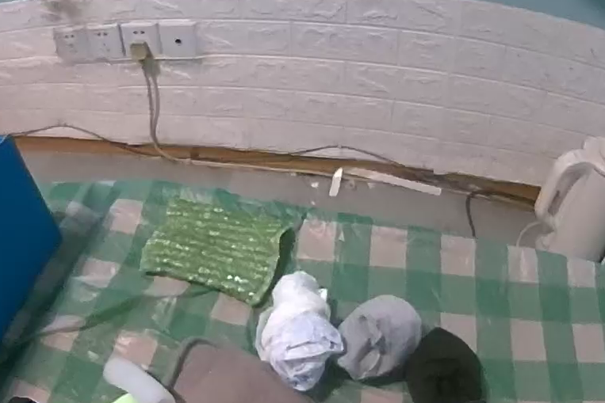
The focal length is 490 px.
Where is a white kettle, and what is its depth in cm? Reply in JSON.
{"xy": [580, 201], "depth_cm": 69.8}
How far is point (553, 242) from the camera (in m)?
0.79
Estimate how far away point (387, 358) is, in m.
0.31
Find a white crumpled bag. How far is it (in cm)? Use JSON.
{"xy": [297, 330], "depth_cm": 30.5}
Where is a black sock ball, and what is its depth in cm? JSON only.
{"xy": [443, 367], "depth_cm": 28.9}
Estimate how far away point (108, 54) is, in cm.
94.3
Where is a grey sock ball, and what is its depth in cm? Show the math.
Position in the image: (380, 338)
Opposite edges: (345, 371), (411, 304)
Size in the image = √((411 - 345)² + (371 - 304)²) = 94 px
Actual size ≈ 6.2 cm
Distance = focal length × actual size / size in the image = 490 × 6.2 / 94 = 32.3 cm
